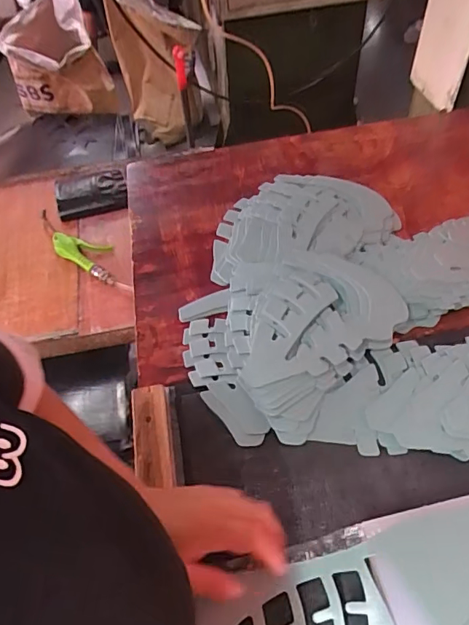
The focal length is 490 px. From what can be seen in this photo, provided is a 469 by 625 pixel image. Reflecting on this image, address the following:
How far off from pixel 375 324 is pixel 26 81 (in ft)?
7.024

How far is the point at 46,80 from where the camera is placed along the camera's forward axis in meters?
2.111

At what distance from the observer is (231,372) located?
51.1 cm

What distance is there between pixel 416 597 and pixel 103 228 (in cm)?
85.8

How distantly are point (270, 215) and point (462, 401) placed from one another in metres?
0.335

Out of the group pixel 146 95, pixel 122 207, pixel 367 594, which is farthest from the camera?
pixel 146 95

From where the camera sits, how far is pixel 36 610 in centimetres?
18.6

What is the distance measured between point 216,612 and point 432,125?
28.76 inches

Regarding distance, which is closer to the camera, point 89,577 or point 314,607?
point 89,577

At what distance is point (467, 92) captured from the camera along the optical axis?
80.6 cm

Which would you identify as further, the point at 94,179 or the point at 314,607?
the point at 94,179

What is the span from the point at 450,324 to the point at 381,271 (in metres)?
0.095

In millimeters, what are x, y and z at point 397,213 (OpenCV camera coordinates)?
(219, -134, 660)

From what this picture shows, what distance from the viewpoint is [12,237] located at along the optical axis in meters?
1.012

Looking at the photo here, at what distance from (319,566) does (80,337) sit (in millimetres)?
576

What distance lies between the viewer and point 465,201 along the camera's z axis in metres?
0.648

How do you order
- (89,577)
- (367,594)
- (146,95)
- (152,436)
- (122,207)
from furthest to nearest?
(146,95), (122,207), (152,436), (367,594), (89,577)

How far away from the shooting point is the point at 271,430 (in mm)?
463

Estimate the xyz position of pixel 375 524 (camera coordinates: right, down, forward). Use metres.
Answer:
(0.112, 0.168, 0.390)

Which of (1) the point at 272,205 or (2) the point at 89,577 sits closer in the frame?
(2) the point at 89,577

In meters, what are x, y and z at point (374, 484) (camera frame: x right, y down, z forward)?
(0.125, 0.153, 0.437)

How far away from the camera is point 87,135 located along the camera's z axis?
2.042m

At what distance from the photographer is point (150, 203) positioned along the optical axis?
72.9cm
